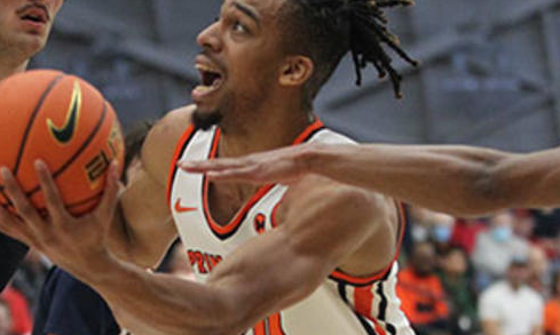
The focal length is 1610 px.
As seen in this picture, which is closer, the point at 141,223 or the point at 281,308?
the point at 281,308

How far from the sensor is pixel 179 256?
11.0 metres

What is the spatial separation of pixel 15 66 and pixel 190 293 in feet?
4.86

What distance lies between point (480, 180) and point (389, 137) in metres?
16.4

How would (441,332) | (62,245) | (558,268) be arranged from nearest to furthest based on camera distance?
(62,245), (441,332), (558,268)

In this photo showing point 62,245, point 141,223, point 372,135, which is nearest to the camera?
point 62,245

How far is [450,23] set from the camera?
20866mm

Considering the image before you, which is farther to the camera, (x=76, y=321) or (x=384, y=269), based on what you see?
(x=76, y=321)

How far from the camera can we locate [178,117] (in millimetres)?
5105

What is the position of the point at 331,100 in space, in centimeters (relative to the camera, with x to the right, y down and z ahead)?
(65, -85, 2052)

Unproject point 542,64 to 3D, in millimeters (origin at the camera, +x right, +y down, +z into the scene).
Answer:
(3430, -1347, 21128)

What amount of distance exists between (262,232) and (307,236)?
0.24 meters

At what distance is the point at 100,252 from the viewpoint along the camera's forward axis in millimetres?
3641

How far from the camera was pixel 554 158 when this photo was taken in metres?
3.95

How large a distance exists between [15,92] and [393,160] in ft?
3.05

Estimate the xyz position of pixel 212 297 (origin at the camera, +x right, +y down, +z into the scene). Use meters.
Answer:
(-0.16, 0.32, 3.91)

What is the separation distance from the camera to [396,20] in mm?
20788

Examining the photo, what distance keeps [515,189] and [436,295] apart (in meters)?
10.1

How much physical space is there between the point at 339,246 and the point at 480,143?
16.5m

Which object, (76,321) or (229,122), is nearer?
(229,122)

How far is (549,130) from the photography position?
2091cm

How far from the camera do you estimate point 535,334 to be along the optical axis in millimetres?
14196

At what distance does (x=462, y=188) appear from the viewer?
396 centimetres
